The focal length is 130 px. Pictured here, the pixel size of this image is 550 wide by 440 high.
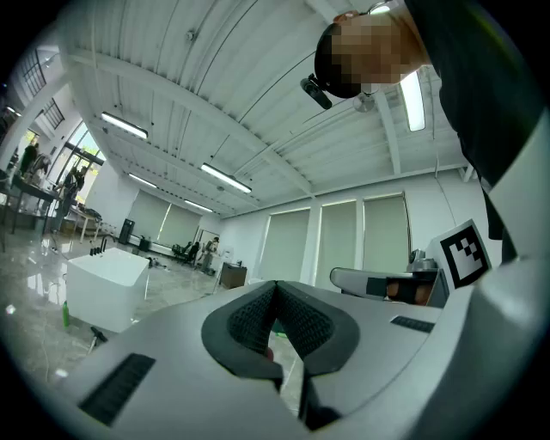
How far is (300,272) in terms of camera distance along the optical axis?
278.2 cm

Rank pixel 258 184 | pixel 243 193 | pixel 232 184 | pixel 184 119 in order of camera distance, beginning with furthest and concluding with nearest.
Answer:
pixel 243 193 > pixel 258 184 > pixel 232 184 > pixel 184 119

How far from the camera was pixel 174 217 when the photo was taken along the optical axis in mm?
5047

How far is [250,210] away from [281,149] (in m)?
3.11

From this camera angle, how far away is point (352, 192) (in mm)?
2442

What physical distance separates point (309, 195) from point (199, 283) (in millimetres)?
3987

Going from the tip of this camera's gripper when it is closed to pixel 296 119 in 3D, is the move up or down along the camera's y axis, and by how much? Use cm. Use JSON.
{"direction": "up", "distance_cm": 140.5}

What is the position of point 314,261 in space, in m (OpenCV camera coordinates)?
(0.833, 0.895, 2.552)

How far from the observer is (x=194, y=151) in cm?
240.1

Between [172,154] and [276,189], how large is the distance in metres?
2.83

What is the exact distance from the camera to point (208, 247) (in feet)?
16.34

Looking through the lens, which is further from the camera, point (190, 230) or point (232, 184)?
point (190, 230)

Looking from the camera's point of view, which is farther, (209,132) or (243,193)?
(243,193)

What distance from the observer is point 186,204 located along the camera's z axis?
17.508ft

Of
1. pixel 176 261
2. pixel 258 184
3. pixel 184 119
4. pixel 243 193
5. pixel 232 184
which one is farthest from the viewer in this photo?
pixel 176 261

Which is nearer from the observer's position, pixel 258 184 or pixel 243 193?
pixel 258 184

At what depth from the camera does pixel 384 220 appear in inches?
75.37

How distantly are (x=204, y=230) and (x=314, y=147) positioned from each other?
5.54 metres

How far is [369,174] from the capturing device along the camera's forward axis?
202.9 centimetres

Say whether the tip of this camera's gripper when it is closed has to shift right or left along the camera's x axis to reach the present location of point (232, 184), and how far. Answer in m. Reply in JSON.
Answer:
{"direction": "left", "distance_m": 0.956}

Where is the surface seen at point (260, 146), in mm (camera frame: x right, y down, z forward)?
(-226, -1174, 1952)

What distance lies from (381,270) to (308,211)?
2020 mm

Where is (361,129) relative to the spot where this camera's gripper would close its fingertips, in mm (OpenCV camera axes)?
(1170, -1269, 1258)

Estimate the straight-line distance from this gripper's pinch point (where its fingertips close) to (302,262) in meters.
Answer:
2.95

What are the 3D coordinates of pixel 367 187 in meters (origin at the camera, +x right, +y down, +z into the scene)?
(1.849, -0.615, 2.242)

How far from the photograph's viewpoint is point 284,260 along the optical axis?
3196 mm

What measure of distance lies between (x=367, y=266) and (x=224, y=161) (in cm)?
350.5
